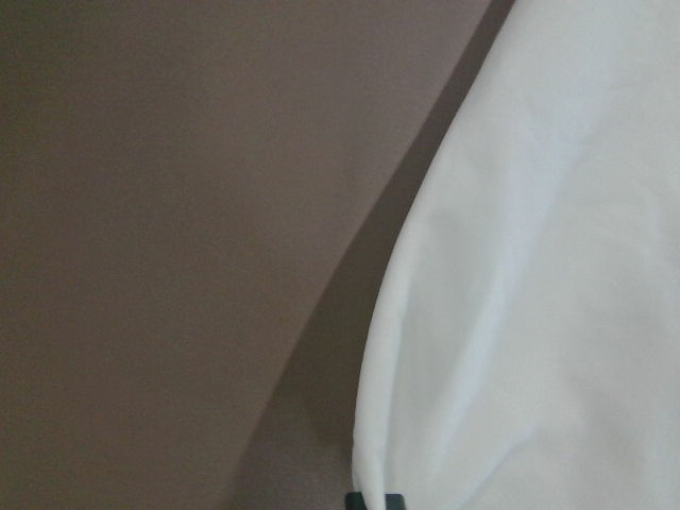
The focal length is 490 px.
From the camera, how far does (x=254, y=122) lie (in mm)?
181

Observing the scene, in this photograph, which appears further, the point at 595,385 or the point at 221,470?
the point at 595,385

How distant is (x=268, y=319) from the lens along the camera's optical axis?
0.181m

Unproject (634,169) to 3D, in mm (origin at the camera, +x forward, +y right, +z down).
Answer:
(209, 125, -37)

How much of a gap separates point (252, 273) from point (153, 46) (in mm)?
88

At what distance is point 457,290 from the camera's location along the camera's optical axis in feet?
0.604

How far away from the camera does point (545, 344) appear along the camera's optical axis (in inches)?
7.74

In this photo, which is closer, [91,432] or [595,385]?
[91,432]

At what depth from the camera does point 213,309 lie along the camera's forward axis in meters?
0.177

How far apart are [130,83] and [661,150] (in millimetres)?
215

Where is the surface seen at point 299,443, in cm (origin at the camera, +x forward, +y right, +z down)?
(18.2, -1.5, 6.8)

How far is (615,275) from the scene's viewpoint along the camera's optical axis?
0.205 metres

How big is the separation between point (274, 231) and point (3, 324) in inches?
3.78

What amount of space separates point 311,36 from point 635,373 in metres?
0.187

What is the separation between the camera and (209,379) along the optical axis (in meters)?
0.177

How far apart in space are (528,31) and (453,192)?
0.246 ft

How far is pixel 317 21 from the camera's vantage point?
185 mm

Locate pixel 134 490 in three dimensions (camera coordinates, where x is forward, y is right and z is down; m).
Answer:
(0.172, -0.072, 0.081)

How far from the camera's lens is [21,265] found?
0.167 metres

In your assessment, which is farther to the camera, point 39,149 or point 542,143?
point 542,143

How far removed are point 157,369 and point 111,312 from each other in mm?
25
